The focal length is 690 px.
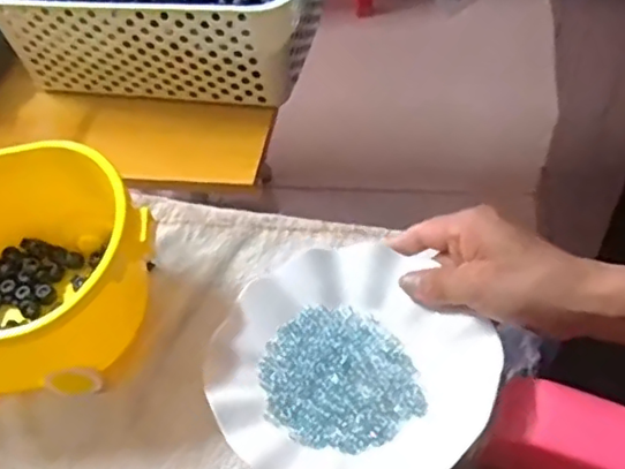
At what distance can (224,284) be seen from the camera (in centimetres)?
53.2

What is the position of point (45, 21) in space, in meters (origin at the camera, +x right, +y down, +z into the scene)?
(-0.238, -0.187, 0.623)

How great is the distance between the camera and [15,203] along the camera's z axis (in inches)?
20.65

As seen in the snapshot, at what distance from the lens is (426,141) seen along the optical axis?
1.66 metres

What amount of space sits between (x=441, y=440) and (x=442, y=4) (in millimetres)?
1304

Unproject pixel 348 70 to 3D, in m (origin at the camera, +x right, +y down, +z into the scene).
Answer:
(0.076, -0.359, 1.610)

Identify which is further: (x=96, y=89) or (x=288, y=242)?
(x=96, y=89)

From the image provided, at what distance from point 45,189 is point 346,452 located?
0.970ft

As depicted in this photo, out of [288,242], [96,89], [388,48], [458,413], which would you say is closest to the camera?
[458,413]

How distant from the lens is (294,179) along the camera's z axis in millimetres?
1660

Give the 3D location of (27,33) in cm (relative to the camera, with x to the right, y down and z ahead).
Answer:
(-26.5, -18.3, 64.5)

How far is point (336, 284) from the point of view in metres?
0.50

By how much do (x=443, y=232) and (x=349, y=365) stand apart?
108 mm

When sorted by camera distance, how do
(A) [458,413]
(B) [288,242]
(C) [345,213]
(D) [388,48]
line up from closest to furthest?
1. (A) [458,413]
2. (B) [288,242]
3. (C) [345,213]
4. (D) [388,48]

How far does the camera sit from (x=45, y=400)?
1.621 ft

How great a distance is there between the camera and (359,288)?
493mm

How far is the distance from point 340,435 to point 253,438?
56 millimetres

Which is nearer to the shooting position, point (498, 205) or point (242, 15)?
point (242, 15)

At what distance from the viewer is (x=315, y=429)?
43.2 cm

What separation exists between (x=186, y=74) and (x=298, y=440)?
1.198ft

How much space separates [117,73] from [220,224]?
20.6 cm

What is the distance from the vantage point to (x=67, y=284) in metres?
0.54
